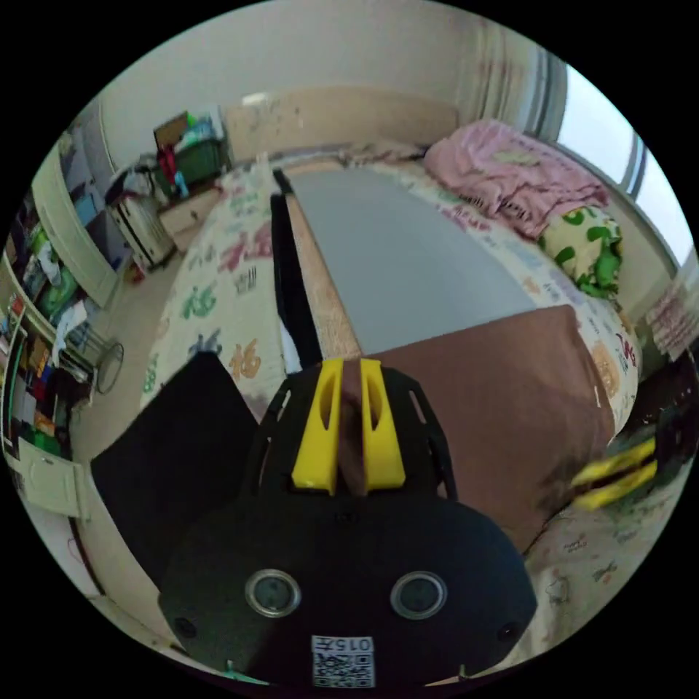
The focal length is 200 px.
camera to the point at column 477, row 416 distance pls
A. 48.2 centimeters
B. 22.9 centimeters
B. 22.9 centimeters
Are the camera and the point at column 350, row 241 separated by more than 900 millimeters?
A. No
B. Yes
A. No
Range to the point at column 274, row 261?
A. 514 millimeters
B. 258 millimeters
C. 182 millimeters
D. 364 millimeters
D. 364 millimeters
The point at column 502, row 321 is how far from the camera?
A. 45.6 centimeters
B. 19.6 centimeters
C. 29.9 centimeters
C. 29.9 centimeters
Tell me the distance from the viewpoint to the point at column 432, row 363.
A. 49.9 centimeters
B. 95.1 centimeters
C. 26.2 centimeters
C. 26.2 centimeters
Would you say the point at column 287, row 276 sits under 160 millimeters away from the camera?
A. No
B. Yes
A. No
